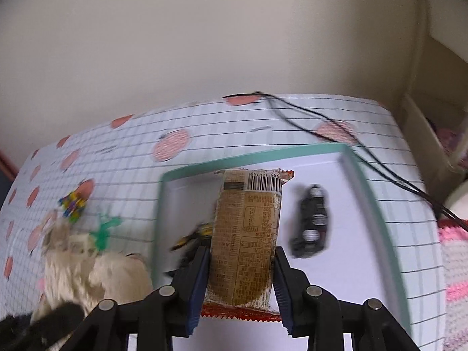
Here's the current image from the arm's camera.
The toy car sits toward which compass direction, west or east, if this photo was taken with the camera level and looking north?
Answer: east
Could the gripper sweep through the whole right half of the photo and hit the toy car?
Answer: yes
Would a gripper entering from the left border of the photo reach the tray at pixel x=368, y=193 sooner than one entering from the right border?
Answer: no
Suppose the photo fades out column by column, beginning on the right. Is the tray at pixel x=368, y=193 gone before the middle of the picture?
Answer: yes
